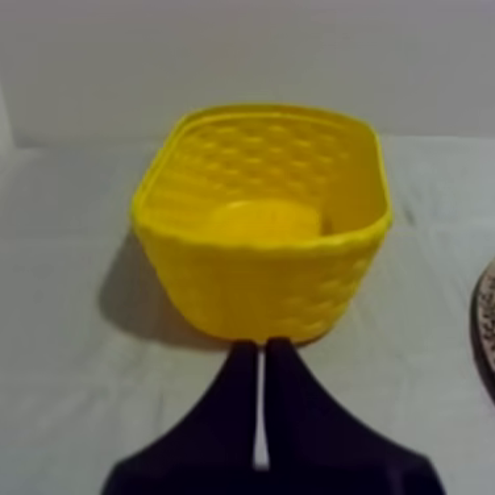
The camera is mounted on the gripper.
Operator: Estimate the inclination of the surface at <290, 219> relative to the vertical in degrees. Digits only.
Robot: 87
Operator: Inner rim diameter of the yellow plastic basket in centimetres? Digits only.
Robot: 23.2
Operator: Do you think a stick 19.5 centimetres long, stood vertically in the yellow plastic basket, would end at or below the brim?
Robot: No
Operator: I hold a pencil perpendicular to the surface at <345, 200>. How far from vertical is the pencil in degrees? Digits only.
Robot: 75
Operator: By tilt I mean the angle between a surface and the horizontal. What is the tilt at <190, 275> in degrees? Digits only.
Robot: 82
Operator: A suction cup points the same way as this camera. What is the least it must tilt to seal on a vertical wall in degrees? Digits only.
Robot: 39
